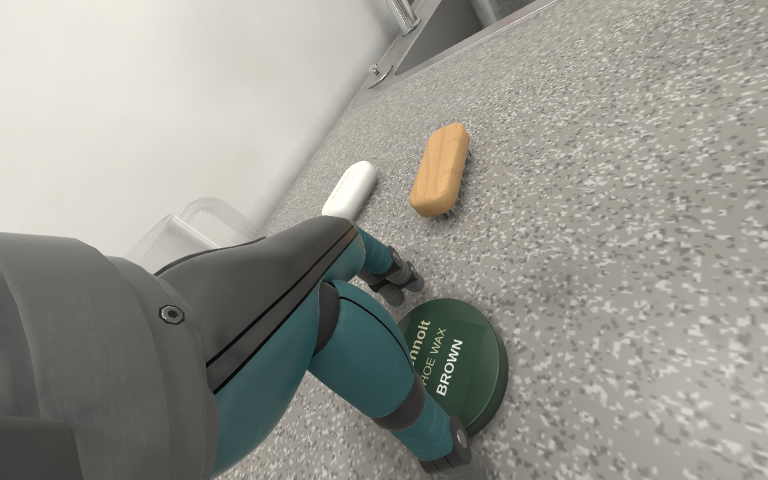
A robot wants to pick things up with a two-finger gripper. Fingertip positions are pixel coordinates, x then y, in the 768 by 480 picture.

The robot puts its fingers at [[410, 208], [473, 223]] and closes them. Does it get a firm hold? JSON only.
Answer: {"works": true}

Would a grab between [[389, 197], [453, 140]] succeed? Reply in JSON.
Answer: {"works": false, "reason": "slips"}

